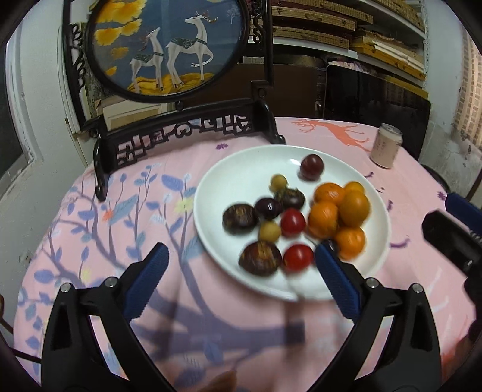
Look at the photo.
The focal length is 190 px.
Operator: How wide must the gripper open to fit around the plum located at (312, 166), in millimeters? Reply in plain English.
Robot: Looks like 36 millimeters.
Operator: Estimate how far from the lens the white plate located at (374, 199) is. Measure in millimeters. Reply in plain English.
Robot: Roughly 219 millimeters from the viewpoint.
